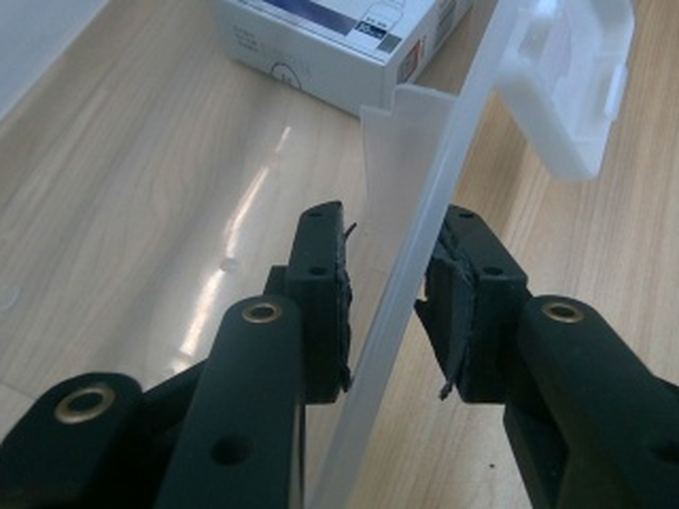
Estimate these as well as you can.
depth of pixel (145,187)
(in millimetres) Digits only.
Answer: 200
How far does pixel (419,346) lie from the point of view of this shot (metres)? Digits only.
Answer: 0.165
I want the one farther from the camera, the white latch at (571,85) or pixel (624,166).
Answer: pixel (624,166)
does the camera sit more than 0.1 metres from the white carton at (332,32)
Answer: yep
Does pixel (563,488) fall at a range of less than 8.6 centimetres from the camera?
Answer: yep
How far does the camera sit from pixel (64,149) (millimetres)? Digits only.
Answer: 212
